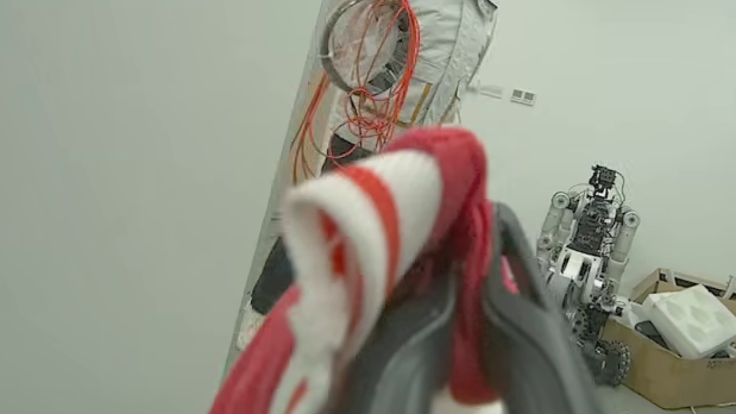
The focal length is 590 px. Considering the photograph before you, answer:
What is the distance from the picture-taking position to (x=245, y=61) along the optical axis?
37.21 inches

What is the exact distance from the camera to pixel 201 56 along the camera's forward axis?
860 mm

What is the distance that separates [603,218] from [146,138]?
8.112ft

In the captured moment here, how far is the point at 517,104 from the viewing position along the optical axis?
3.630 m

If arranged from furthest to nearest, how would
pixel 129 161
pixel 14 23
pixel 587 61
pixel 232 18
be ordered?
pixel 587 61, pixel 232 18, pixel 129 161, pixel 14 23

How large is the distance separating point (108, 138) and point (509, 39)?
10.742 feet

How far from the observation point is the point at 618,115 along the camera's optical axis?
11.136 feet

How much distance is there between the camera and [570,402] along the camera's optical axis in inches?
2.57

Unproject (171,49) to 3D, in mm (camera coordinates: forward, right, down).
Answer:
(810, -261, -213)

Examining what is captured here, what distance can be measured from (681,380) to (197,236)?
7.817 feet

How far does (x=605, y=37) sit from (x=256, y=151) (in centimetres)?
306.8

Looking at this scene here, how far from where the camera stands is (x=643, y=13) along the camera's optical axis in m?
3.412

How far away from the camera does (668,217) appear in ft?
10.861

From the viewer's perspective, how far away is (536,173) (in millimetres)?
3588

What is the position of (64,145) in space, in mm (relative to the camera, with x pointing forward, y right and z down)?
(708, -346, -71)

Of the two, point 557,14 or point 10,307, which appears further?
point 557,14

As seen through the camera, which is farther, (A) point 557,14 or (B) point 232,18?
(A) point 557,14
